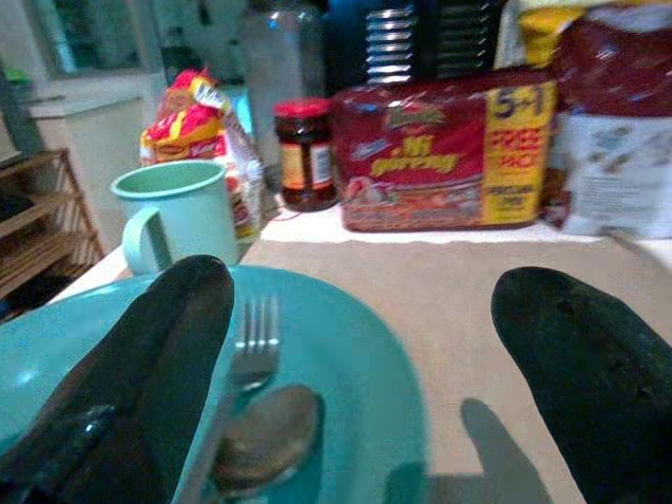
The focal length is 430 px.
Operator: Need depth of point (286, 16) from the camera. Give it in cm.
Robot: around 42.3 cm
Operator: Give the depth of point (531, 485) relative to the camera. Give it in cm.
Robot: around 16.7 cm
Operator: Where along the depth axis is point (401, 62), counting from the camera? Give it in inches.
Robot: around 20.0 in
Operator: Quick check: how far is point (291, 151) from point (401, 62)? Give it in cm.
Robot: around 19.9 cm
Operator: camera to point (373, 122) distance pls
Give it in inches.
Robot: around 13.6 in
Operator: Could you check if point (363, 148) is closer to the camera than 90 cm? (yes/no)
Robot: yes
